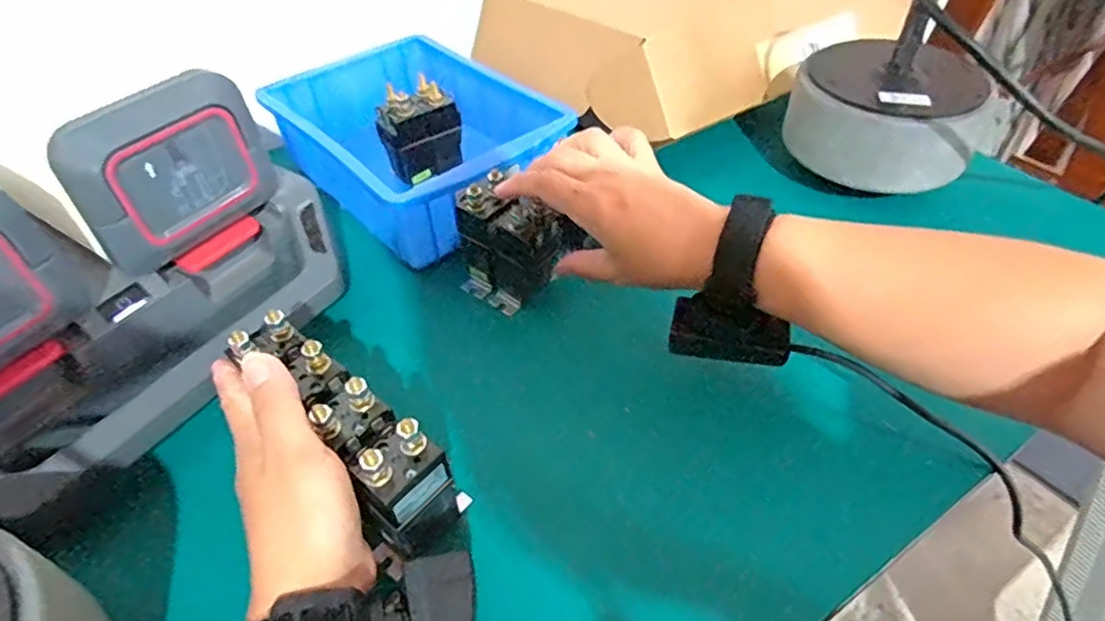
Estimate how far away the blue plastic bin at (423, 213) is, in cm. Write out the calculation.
Edges: (278, 81), (453, 252)
True size ≈ 21.4 cm
Apparent size = √((453 − 278)² + (252 − 81)²) = 245 px
Focal length ≈ 620 px
Distance from the camera = focal length × true size / apparent size = 620 × 21.4 / 245 = 54.2 cm
